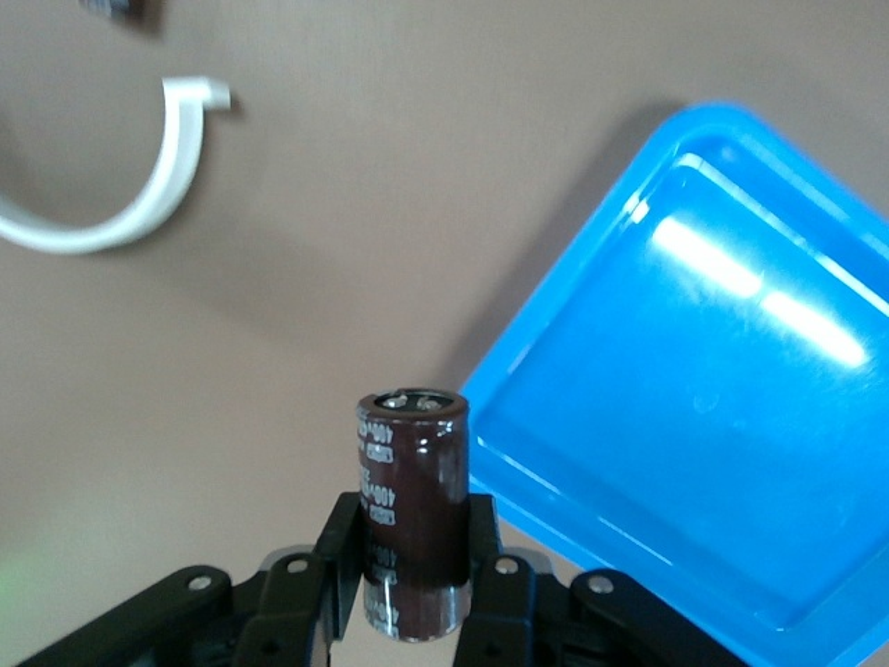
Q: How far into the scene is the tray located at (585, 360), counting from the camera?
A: around 13.1 inches
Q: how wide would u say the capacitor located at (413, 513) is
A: around 1.1 inches
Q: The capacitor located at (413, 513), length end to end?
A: around 2.6 inches
